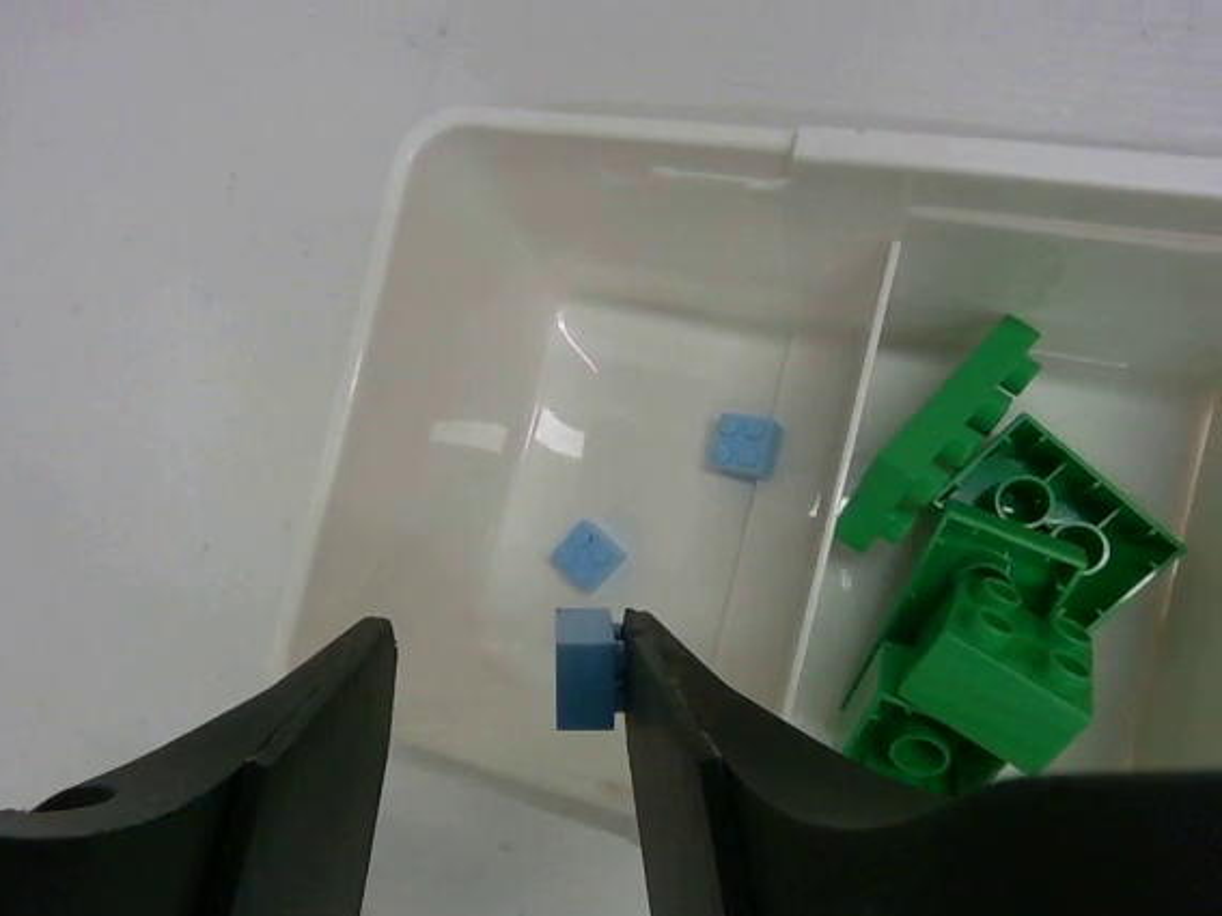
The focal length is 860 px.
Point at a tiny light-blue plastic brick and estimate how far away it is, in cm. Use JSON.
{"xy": [589, 667], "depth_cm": 14.4}
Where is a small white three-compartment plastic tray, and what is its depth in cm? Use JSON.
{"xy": [574, 136], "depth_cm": 18.1}
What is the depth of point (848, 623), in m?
0.24
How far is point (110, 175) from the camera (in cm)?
33.5
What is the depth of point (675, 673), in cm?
11.2
